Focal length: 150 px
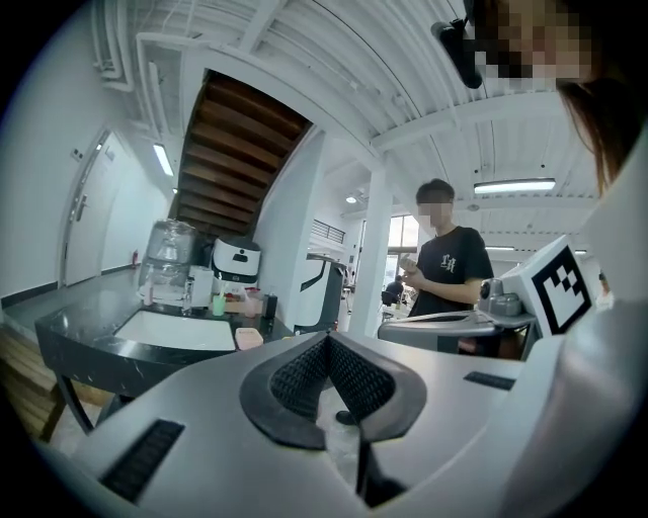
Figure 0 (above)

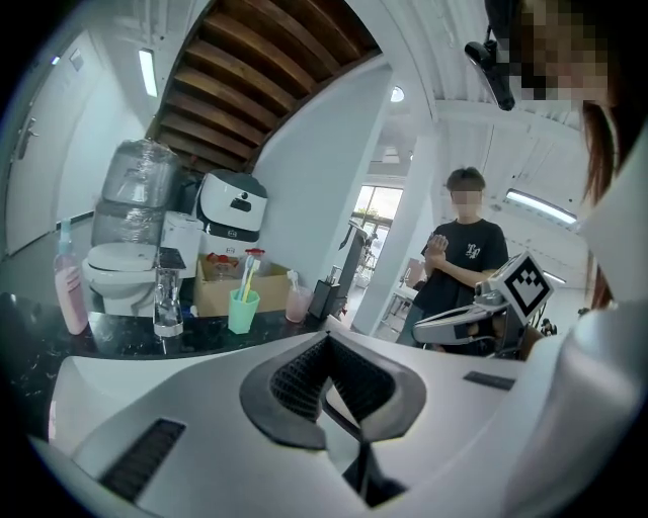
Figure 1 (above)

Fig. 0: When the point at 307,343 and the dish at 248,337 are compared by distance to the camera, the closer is the point at 307,343.
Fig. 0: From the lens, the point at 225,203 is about 2.19 m away.
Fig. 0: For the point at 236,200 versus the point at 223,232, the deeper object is the point at 223,232.
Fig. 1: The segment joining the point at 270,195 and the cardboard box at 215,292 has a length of 1.20 m.
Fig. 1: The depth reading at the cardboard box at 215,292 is 0.52 m.
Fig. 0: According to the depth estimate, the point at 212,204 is 2.10 m from the camera.
